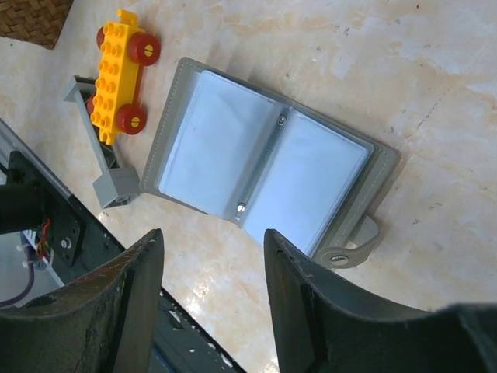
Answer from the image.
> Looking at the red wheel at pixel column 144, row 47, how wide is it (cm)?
2.8 centimeters.
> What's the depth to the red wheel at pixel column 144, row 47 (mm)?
290 millimeters.
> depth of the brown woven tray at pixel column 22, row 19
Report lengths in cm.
35.0 centimeters.
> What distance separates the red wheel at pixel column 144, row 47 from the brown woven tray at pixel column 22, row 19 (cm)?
16.4 centimeters.
